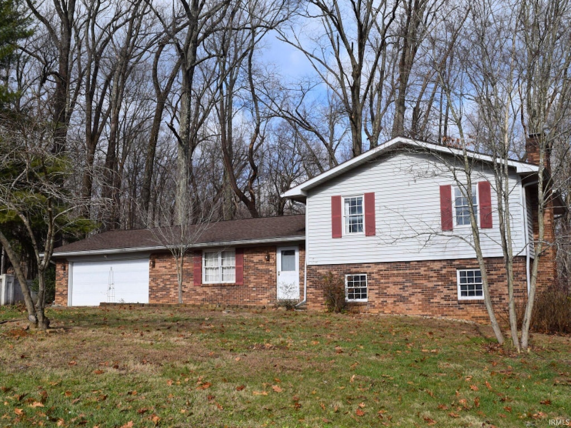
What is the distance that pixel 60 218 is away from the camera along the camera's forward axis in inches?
864

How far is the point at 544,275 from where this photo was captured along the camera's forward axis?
17.2 m

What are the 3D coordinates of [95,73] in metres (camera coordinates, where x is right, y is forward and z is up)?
(-10.08, 31.59, 7.42)

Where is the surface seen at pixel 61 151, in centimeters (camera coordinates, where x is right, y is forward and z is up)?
(-469, 1248, 130)

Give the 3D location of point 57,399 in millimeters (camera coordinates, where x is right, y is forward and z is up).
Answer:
(-2794, 7305, -2276)

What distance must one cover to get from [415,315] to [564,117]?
24.8 feet

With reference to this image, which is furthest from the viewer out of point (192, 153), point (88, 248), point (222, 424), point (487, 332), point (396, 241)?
point (192, 153)

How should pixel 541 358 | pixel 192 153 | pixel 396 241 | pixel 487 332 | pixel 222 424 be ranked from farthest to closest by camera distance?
pixel 192 153
pixel 396 241
pixel 487 332
pixel 541 358
pixel 222 424

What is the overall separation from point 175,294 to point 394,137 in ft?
32.2

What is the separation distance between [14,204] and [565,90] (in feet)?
36.8

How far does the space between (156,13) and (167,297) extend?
1573 cm

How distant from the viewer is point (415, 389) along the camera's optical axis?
8547mm

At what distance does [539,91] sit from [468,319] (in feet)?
24.1

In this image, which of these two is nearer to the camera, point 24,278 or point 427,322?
point 24,278

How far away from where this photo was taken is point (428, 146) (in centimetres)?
1644

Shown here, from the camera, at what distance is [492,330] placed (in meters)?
15.0

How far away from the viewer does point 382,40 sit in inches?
1067

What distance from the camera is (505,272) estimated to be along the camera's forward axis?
16.7 m

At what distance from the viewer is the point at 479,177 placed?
51.4 ft

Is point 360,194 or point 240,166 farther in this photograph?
point 240,166

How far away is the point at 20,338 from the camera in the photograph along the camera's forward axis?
11.2 metres

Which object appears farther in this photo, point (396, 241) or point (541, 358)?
point (396, 241)

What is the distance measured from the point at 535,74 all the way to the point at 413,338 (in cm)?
611
